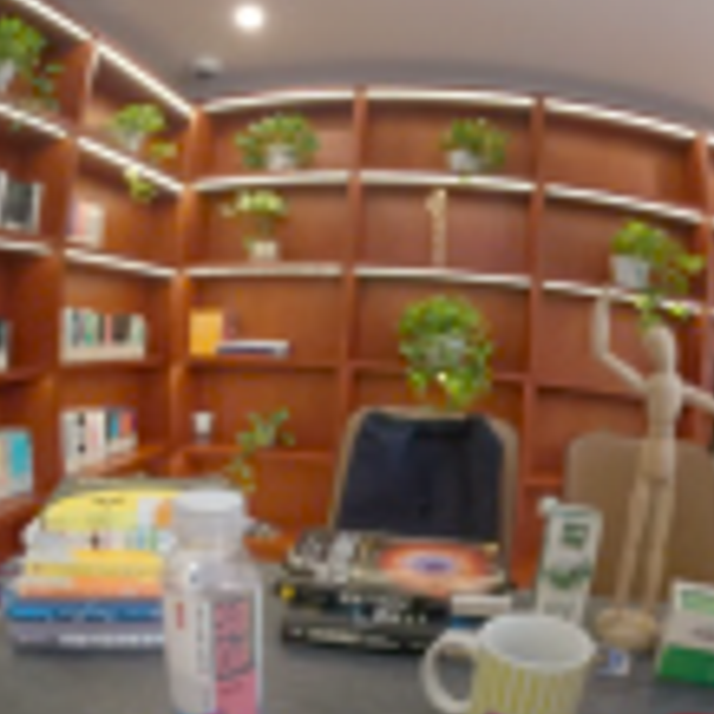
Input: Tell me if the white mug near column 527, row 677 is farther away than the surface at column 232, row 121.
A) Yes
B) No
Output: B
